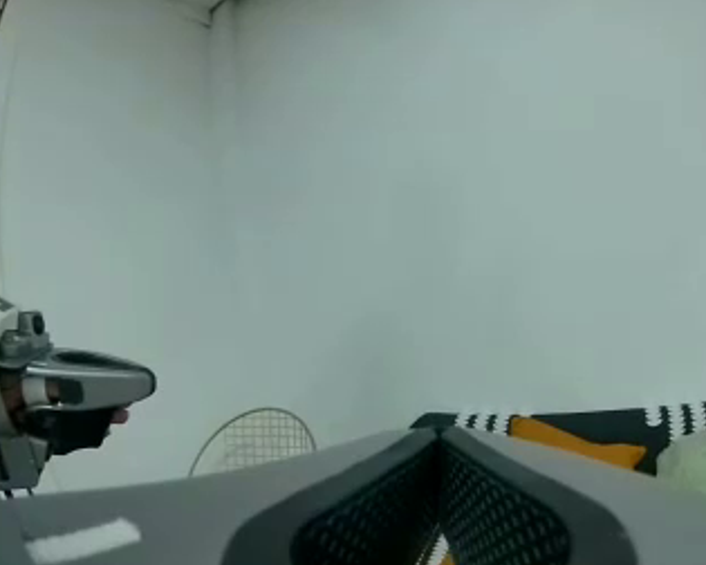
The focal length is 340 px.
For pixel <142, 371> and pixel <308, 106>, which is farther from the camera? pixel <308, 106>
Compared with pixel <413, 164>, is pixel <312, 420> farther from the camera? yes
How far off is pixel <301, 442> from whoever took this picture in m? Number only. 1.48
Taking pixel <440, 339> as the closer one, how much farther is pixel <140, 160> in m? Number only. 0.27
